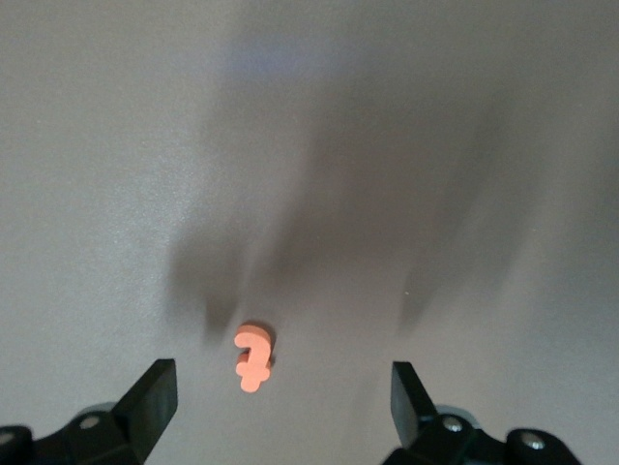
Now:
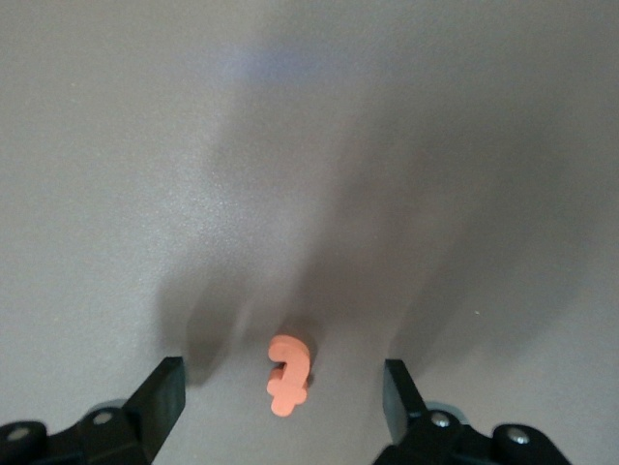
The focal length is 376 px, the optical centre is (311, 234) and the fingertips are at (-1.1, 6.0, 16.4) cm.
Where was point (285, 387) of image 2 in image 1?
[251, 367]
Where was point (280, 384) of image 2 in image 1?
[246, 365]
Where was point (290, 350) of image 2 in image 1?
[253, 337]
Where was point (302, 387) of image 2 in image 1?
[265, 366]
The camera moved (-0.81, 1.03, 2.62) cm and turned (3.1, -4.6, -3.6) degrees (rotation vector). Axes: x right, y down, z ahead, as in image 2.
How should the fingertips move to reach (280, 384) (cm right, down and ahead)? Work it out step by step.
Same point in image 1: (246, 365)
Lens distortion: small
Without the rotation = (246, 365) rotated by (-3.1, 4.6, 3.6) degrees = (267, 383)
Shift in x = 267 - 280 = -13 px
Pixels from centre = 267 - 311 = -44 px
Depth = (focal length * move right - pixels from centre * move ahead) / shift = (376 * (-0.81) - (-44) * 2.62) / (-13) = (-304.56 - (-115.28)) / (-13) = -189.28 / (-13) = 14.6 cm
Right of the camera = (x - centre x) * depth / focal length = (280 - 311) * 14.6 / 376 = -1.2 cm
Down from the camera = (y - centre y) * depth / focal length = (384 - 234) * 14.6 / 376 = 5.8 cm
Offset = (right, down, depth) - fingertips = (-1.2, 5.8, 14.6) - (-1.1, 6.0, 16.4) = (-0.1, -0.2, -1.8) cm
Between the fingers? yes
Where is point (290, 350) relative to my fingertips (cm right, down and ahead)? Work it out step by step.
Same point in image 1: (253, 337)
Lens distortion: small
Without the rotation = (253, 337) rotated by (-3.1, 4.6, 3.6) degrees = (276, 355)
Shift in x = 276 - 290 = -14 px
Pixels from centre = 276 - 311 = -35 px
Depth = (focal length * move right - pixels from centre * move ahead) / shift = (376 * (-0.81) - (-35) * 2.62) / (-14) = (-304.56 - (-91.7)) / (-14) = -212.86 / (-14) = 15.2 cm
Right of the camera = (x - centre x) * depth / focal length = (290 - 311) * 15.2 / 376 = -0.8 cm
Down from the camera = (y - centre y) * depth / focal length = (350 - 234) * 15.2 / 376 = 4.7 cm
Offset = (right, down, depth) - fingertips = (-0.8, 4.7, 15.2) - (-1.1, 6.0, 16.4) = (0.3, -1.3, -1.2) cm
Between the fingers? maybe
